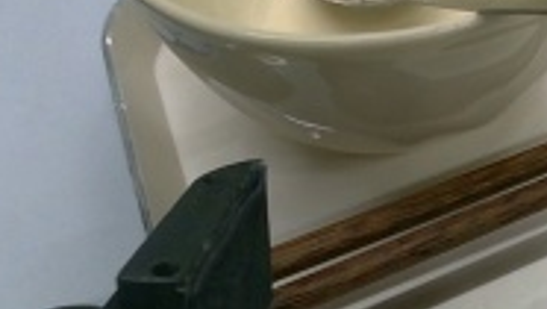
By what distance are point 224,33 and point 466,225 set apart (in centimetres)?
5.9

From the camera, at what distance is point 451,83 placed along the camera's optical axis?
0.364 ft

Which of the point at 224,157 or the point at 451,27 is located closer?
the point at 451,27

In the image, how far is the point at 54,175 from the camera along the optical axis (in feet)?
0.619

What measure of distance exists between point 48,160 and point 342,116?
103 mm

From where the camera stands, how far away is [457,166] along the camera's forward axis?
0.519 ft

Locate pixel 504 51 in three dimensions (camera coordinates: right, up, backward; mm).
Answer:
(40, 18, -106)

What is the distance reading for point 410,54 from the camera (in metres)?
0.101

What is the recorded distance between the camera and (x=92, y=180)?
0.184m

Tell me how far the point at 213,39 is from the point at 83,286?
8.4cm

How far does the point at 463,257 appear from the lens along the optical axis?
14.4cm

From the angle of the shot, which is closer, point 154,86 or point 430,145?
point 430,145

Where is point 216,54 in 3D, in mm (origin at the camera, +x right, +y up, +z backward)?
(-10, 18, -116)

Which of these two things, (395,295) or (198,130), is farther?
(198,130)

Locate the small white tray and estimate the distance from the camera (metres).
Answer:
(463,304), 0.138 metres

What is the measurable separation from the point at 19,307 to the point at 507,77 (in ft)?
0.419

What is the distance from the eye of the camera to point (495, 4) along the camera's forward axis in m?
0.096

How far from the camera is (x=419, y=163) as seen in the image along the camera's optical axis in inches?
6.34
